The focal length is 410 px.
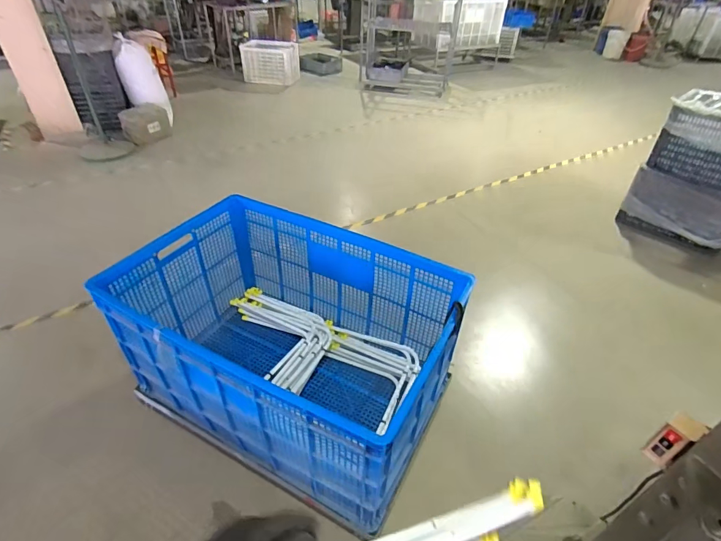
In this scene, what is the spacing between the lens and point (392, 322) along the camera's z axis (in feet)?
5.658

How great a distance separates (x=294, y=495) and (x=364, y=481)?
435 mm

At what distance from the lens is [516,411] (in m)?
1.846

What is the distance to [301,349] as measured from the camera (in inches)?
67.00

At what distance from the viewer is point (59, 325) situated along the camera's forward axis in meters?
2.078

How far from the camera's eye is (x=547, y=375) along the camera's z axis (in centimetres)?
210.4

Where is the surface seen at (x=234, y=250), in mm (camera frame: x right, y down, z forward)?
(-578, -89, 1894)

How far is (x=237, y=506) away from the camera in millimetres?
1423

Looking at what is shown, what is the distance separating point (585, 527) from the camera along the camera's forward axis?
1327mm

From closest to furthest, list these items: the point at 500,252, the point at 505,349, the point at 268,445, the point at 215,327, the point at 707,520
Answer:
the point at 707,520 → the point at 268,445 → the point at 215,327 → the point at 505,349 → the point at 500,252

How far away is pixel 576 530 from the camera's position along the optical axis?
1.323 metres

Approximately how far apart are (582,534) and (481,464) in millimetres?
592

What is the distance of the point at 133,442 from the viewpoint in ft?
5.036

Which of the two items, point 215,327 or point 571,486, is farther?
point 215,327

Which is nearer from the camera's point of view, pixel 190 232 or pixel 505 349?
pixel 190 232

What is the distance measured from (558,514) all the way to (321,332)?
1.099 meters

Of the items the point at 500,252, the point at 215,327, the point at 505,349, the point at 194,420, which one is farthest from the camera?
the point at 500,252

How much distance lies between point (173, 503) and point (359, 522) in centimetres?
66.2

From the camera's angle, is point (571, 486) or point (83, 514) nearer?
point (83, 514)

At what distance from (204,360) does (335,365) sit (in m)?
0.752

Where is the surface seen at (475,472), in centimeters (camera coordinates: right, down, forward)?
(53.2, 93.7, 187.6)

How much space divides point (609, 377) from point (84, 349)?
2495mm

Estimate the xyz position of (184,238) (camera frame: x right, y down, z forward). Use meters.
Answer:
(-0.675, -0.122, 1.591)
